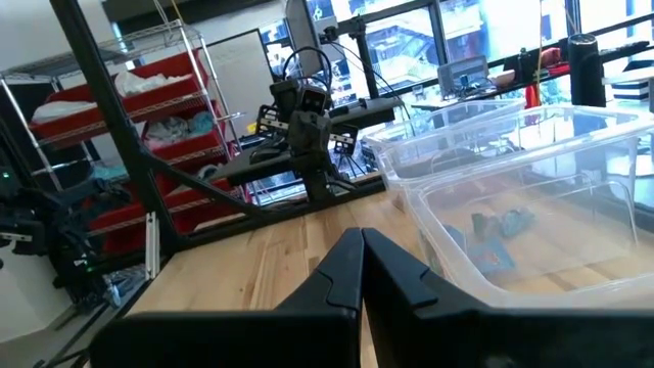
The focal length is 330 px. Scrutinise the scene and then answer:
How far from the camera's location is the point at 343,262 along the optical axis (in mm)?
78

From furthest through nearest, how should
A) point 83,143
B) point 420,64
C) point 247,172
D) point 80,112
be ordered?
point 420,64 → point 83,143 → point 80,112 → point 247,172

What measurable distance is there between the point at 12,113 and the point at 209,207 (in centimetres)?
146.8

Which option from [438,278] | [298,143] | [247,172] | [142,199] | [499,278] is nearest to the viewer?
[438,278]

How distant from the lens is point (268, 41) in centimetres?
361.4

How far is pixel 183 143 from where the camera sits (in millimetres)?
2325

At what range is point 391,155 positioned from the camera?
50.8 cm

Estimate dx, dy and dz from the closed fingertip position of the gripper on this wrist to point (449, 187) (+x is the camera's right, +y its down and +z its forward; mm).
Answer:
(91, -16, 182)

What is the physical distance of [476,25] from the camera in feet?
11.759

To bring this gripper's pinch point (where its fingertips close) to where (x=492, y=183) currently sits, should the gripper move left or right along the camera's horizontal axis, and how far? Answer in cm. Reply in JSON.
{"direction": "right", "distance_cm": 12.9}

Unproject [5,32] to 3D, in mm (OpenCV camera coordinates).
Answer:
(-2535, -1176, 2563)

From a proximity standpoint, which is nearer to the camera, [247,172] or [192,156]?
[247,172]

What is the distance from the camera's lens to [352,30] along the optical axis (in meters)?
1.432

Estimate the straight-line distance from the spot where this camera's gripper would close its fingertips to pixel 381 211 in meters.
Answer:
0.570

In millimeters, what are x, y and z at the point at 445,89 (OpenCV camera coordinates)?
(964, -821, 2869)

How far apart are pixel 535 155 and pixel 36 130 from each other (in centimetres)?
292.9

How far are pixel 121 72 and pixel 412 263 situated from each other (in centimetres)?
296.7

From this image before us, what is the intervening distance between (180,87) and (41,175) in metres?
1.220

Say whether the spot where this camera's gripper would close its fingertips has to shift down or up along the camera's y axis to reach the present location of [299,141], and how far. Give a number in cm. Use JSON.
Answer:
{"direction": "up", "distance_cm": 9.3}

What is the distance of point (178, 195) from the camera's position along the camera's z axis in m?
2.398

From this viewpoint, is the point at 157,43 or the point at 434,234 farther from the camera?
the point at 157,43

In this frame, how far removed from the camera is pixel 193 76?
2.315m

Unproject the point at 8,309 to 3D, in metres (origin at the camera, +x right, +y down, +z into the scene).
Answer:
(-2.461, 0.944, 2.507)

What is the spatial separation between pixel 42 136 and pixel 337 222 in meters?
2.573

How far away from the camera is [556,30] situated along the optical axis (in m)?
3.639

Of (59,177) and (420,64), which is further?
(420,64)

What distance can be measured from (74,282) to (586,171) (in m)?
1.003
